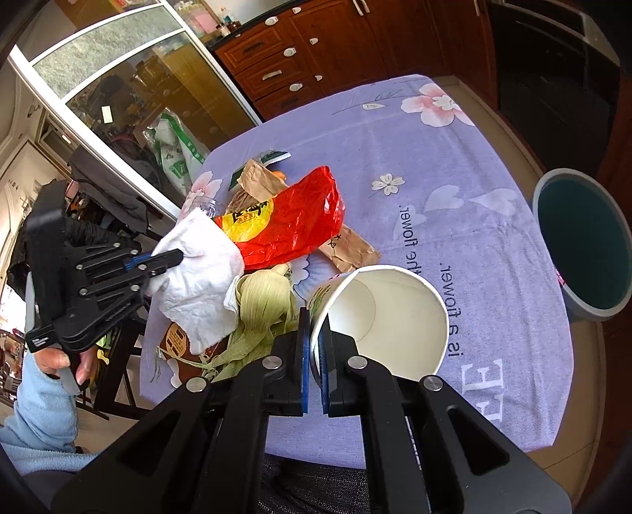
(1) From where this photo was taken, how far away is point (258, 237)?
Solution: Approx. 25.6 cm
(2) From where this photo was taken, how far away is point (160, 93)?
Solution: Approx. 101.9 cm
(3) From where this photo was taken, how far away is point (420, 269)?
Solution: Approx. 21.1 cm
(4) From where this photo was taken, how far away is point (392, 359)?
Solution: Approx. 13.2 cm
(5) From where this photo was taken, how far away is point (498, 213)?
Solution: Approx. 19.4 cm
(6) From where this photo was taken, how far away is point (170, 274)?
Solution: Approx. 21.6 cm
(7) What's the distance to point (454, 346) from the camera position?
Solution: Approx. 16.5 cm
(8) Determine the distance from point (454, 346) to point (392, 359).
Solution: Approx. 7.7 cm
